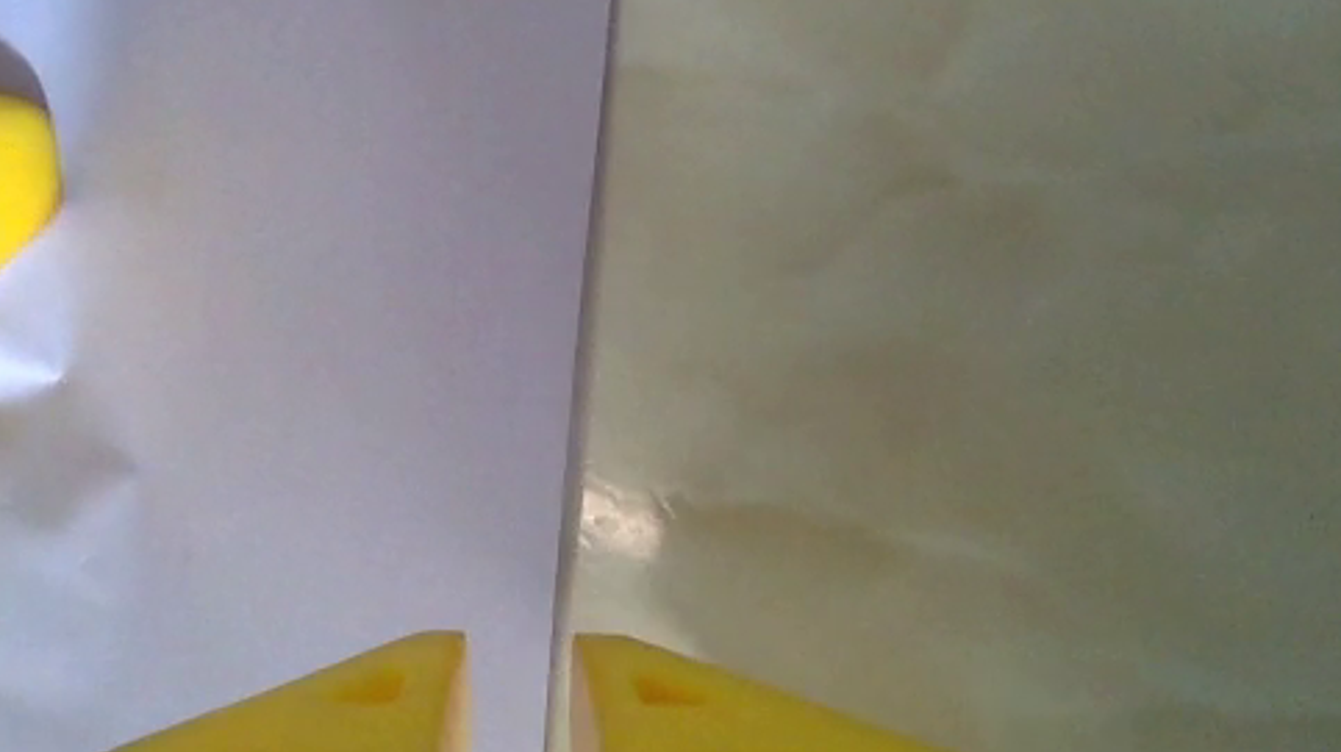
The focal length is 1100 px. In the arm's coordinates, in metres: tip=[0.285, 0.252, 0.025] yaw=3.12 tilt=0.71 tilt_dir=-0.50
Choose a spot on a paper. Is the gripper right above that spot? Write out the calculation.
Paper: at (259, 400)
Spot straight below the gripper: (614, 626)
Gap right in the image ≈ -0.049 m
Gap up in the image ≈ 0.014 m
Image right, in the arm's axes = (cos(yaw), sin(yaw)) = (cos(3.12), sin(3.12)) = (-1.000, 0.022)
Image up, in the arm's axes = (-sin(yaw), cos(yaw)) = (-0.022, -1.000)
Move = gap right · image right + gap up · image up = -0.049 · (-1.000, 0.022) + 0.014 · (-0.022, -1.000) = (0.049, -0.015) m
Goal = tip + move = (0.285, 0.252) + (0.049, -0.015) = (0.334, 0.237) m
Length of the move = √(0.049² + (-0.015)²) = 0.051 m
Lined up (within 0.02 m)? 0.051 ≥ 0.02, so no
